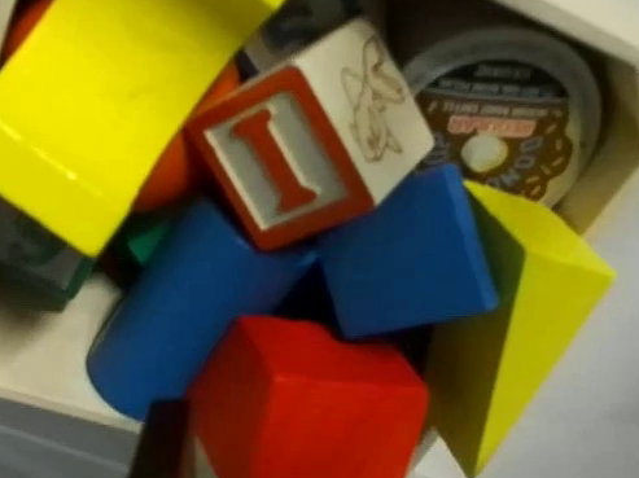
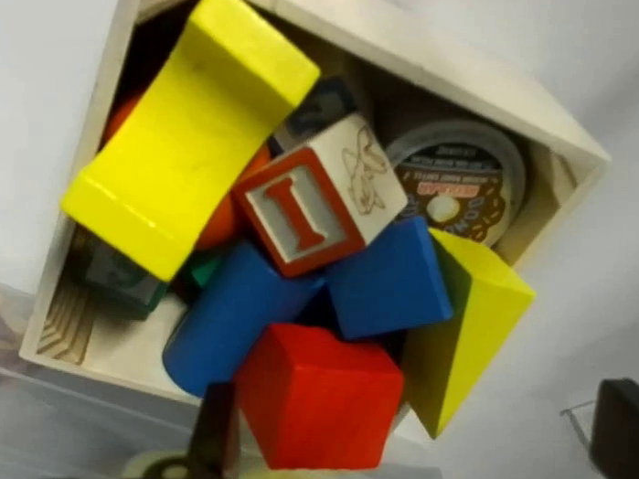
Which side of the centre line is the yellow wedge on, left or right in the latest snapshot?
right
